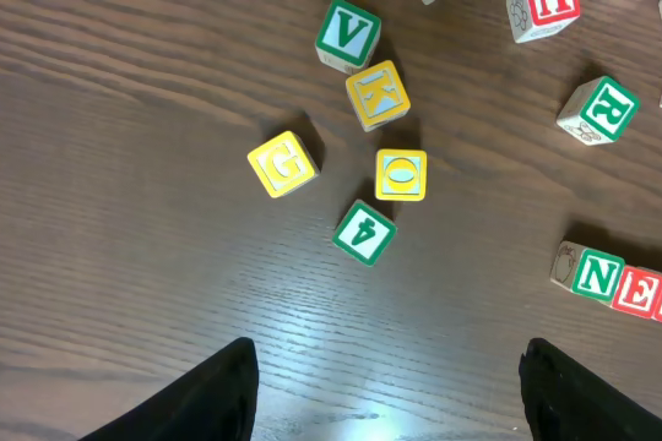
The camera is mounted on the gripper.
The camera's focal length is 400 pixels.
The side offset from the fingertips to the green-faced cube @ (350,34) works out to 0.020 meters to the left.
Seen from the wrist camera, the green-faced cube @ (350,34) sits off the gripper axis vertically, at 0.068 meters up.
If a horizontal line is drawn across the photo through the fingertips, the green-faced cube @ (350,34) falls above it.
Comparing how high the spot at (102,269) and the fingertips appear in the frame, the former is higher.
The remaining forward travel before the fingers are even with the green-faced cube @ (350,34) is 0.180 meters.
